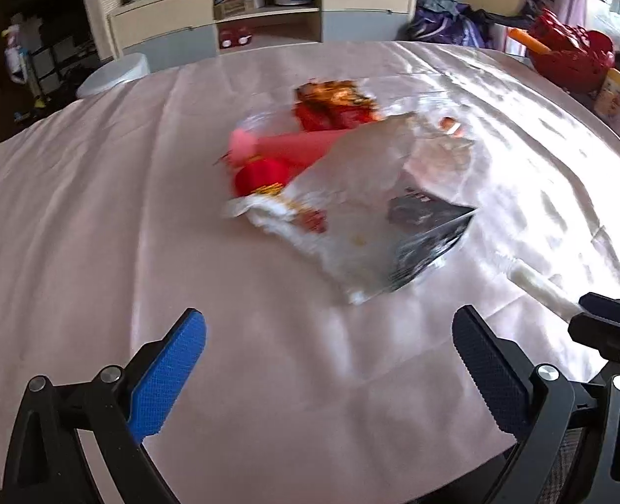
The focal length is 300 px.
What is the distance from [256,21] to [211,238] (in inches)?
59.26

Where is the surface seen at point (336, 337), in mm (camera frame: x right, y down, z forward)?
(13, 43, 148)

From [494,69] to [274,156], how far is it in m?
0.43

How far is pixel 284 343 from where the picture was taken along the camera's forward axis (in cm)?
14.6

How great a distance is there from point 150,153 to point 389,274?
0.22 metres

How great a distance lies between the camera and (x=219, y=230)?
0.19 metres

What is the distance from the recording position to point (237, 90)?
297 mm

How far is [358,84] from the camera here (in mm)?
303

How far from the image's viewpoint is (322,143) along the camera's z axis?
0.18m

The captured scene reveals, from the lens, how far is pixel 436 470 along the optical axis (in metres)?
0.11

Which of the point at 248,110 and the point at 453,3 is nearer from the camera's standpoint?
the point at 248,110

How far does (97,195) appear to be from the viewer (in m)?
0.21

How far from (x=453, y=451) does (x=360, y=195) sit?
156mm

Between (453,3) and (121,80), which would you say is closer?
(121,80)

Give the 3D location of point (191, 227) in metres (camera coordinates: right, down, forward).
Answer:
(-0.078, -0.015, 0.189)

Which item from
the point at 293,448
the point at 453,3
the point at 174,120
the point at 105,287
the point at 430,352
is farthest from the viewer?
the point at 453,3

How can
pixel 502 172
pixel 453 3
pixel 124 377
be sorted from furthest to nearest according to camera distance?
1. pixel 453 3
2. pixel 502 172
3. pixel 124 377

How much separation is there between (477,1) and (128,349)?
2.03m

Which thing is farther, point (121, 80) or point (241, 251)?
point (121, 80)

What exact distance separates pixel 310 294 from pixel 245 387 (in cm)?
6.0

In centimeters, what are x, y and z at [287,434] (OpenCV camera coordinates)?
(-1.1, 8.4, 12.1)

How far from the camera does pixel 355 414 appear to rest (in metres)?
0.13

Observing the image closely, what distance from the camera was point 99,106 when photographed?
1.025ft
